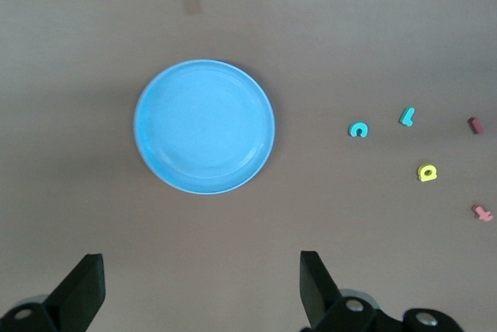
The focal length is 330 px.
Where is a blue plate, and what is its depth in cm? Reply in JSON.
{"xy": [206, 128], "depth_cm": 48.8}
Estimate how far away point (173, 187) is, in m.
0.52
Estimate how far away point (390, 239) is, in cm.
54.3
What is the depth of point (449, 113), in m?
0.48
